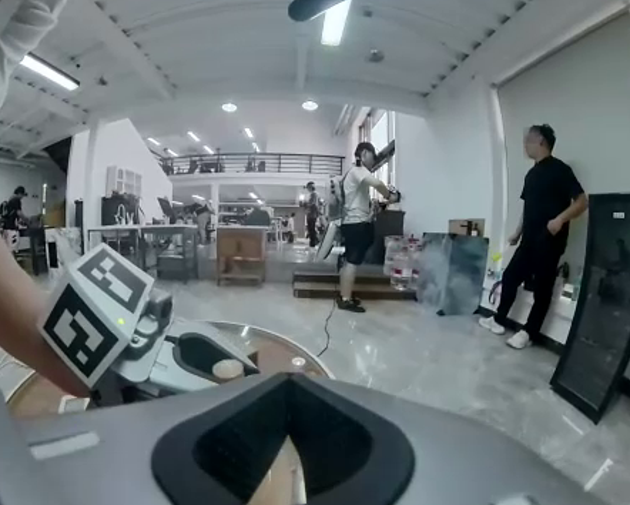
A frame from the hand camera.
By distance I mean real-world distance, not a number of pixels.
> How far apart, point to point, are the point at (143, 133) and the point at (341, 374)?
537 cm.
> As seen in the photo, which lies farther from the camera: the point at (292, 184) or the point at (341, 374)?
The point at (292, 184).
> Please tell me the depth of the point at (110, 181) as seen from the camera.
280 cm.
